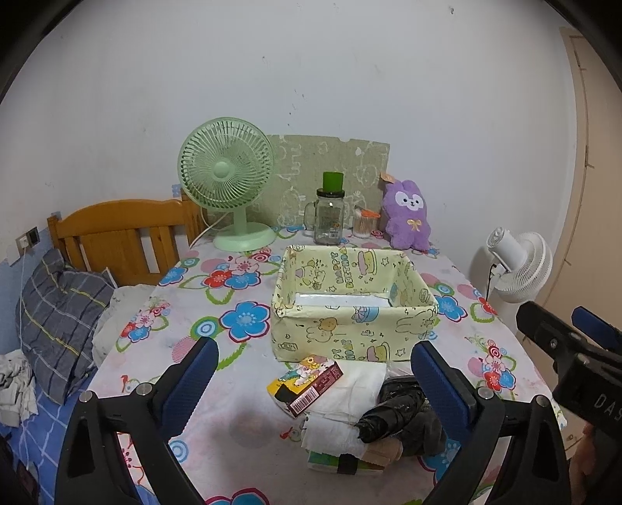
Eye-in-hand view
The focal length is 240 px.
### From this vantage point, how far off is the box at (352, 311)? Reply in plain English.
It's roughly 9.7 inches from the lens.

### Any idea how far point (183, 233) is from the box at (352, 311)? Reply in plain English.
I'd say 27.7 inches.

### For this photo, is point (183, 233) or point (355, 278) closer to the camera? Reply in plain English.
It's point (355, 278).

